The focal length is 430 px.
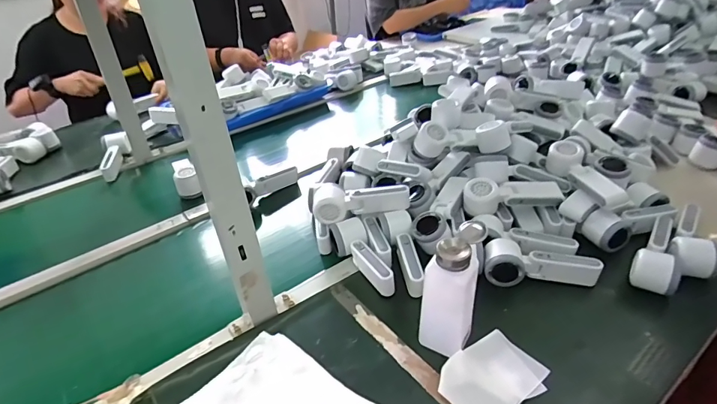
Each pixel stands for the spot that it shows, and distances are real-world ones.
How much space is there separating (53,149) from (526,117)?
1.225 meters

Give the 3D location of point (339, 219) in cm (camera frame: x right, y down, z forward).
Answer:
(-3.3, 3.0, 73.9)

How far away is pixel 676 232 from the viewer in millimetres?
688

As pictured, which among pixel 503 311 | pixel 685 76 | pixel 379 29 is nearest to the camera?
pixel 503 311

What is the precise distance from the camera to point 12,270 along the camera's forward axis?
1.661 metres

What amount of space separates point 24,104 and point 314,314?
1.343 m

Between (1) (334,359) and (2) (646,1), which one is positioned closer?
(1) (334,359)

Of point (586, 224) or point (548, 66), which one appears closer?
point (586, 224)

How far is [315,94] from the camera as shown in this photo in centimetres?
134.5

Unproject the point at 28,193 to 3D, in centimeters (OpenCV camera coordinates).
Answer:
(-77.6, -2.0, 101.5)

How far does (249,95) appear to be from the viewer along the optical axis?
3.999ft

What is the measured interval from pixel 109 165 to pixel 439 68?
39.60 inches

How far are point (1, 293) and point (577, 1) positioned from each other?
1.877 metres

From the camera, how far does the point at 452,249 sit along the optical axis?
50.3cm

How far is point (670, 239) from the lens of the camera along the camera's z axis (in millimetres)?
674

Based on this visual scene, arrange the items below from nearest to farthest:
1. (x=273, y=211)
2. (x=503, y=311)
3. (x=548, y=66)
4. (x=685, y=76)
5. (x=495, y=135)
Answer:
1. (x=503, y=311)
2. (x=495, y=135)
3. (x=273, y=211)
4. (x=685, y=76)
5. (x=548, y=66)

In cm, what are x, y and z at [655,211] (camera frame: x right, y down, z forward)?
(51.4, 1.6, 74.7)

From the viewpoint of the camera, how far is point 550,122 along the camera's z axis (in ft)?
3.023

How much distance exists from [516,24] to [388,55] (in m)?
0.579

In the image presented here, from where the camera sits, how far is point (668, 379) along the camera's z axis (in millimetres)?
525

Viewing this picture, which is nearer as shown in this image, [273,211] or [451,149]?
[451,149]

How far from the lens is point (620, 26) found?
4.400 feet

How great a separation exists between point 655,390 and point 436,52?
49.72 inches
